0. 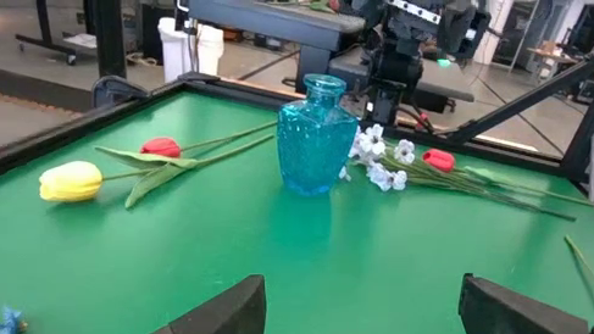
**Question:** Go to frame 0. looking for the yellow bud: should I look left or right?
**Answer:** Left.

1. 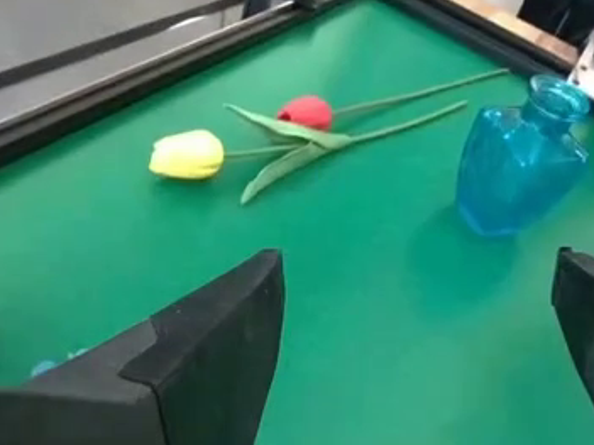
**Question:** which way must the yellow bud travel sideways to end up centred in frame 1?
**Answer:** Right.

